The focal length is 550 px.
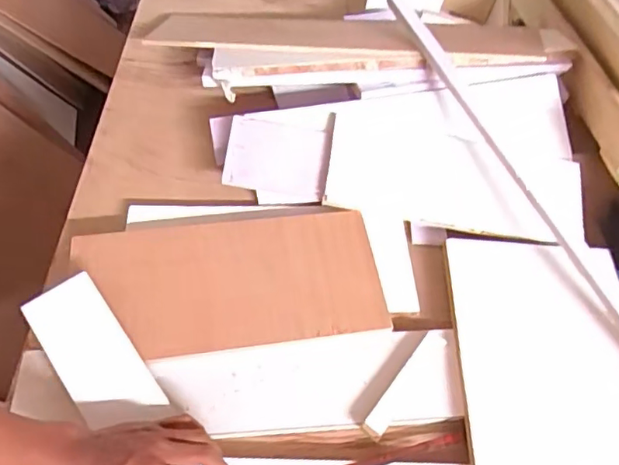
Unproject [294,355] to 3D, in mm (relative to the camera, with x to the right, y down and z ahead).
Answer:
(-18, 151, 684)

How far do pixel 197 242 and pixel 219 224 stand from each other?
0.144 ft

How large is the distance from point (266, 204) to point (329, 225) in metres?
0.100

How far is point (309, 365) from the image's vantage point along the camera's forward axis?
0.680 m

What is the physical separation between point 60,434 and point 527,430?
1.688 feet

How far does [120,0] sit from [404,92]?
145.4 cm

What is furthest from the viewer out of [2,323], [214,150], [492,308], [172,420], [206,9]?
[2,323]

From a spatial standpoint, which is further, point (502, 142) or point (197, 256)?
point (502, 142)

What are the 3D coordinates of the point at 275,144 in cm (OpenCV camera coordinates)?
(-5.0, -13.0, 81.0)

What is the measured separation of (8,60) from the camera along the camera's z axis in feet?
5.348

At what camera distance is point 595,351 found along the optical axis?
27.98 inches

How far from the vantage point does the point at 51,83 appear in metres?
1.705

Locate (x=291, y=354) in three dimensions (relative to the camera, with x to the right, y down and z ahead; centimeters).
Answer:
(-2.2, 15.0, 68.4)

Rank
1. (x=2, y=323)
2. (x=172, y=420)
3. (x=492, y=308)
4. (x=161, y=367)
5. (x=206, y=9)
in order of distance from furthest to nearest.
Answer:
(x=2, y=323) > (x=206, y=9) > (x=492, y=308) > (x=161, y=367) > (x=172, y=420)

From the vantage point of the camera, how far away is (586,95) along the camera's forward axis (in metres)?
0.856

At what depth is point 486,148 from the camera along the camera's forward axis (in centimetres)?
83.7

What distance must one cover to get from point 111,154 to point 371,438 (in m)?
0.564

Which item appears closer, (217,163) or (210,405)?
(210,405)

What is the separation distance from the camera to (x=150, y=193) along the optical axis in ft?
2.662

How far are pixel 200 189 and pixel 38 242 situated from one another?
2.388 feet

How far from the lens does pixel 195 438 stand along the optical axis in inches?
22.75

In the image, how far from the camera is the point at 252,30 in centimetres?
93.2

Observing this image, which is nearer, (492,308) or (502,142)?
(492,308)
